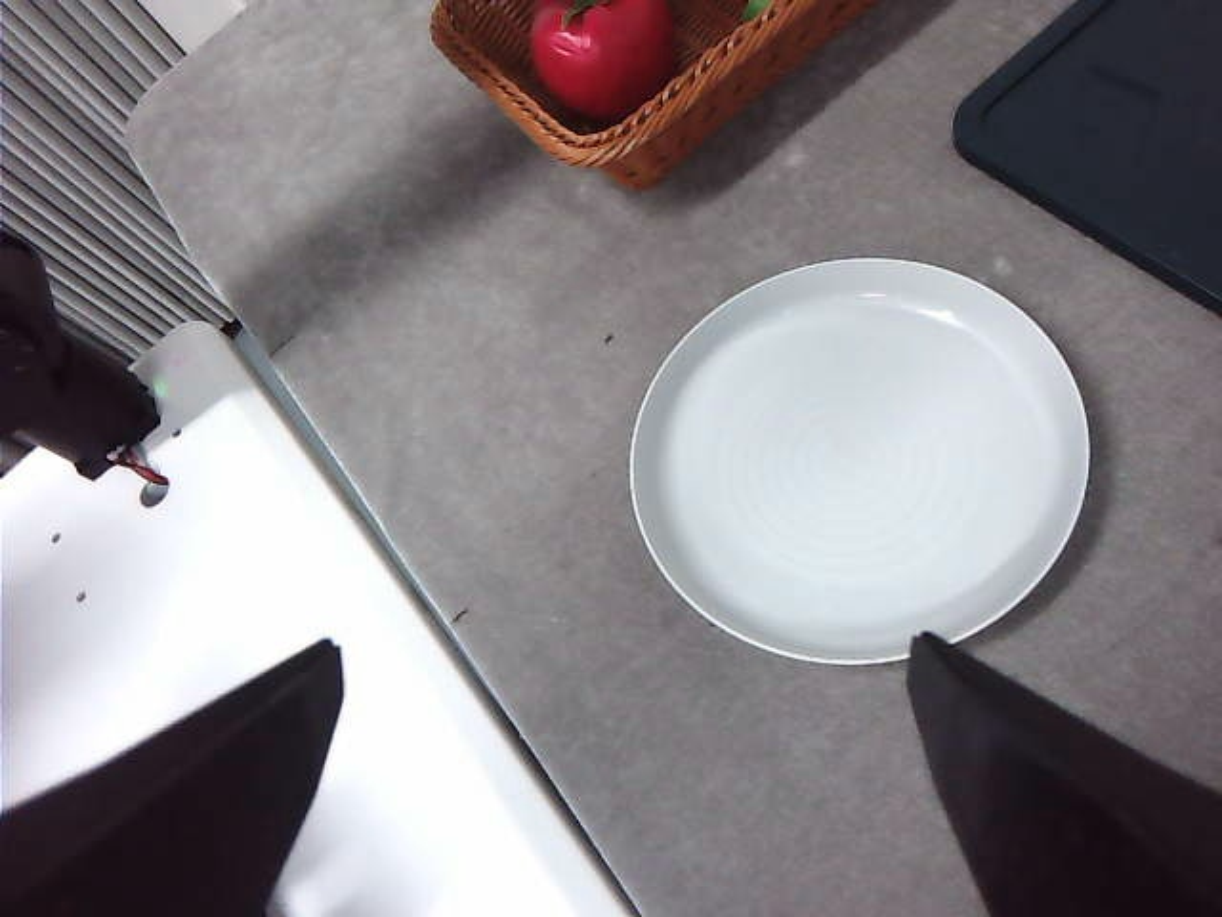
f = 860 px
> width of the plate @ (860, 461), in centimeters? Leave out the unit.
18.7
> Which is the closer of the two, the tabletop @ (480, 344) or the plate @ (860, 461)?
plate
